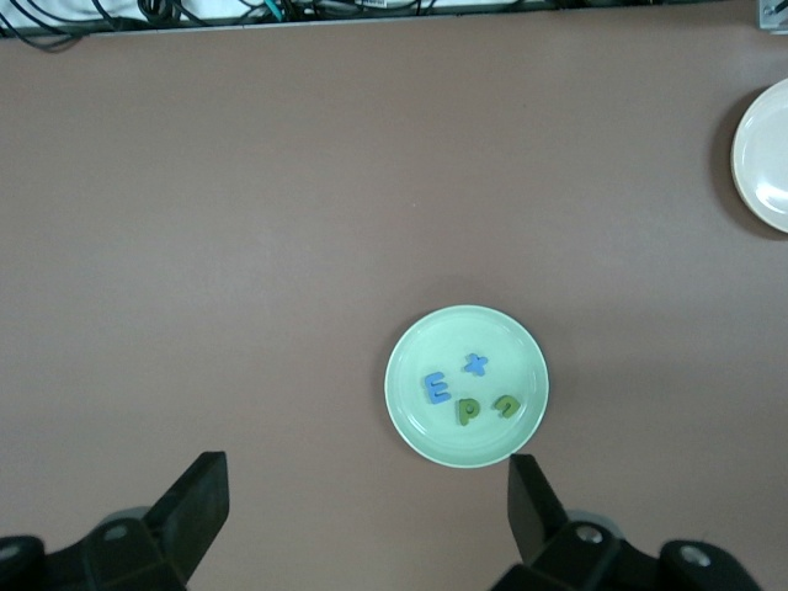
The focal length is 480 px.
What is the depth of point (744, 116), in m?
0.582
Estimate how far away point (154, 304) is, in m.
0.608
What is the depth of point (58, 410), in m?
0.609
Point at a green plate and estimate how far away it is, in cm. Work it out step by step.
Position in the image: (441, 387)
Opposite edges: (385, 386), (548, 386)
Size in the image = 548 - 385 = 163 px
Physical size ≈ 20.0 cm
Distance from the camera = focal length · physical size / size in the image = 480 · 20.0 / 163 = 58.9 cm
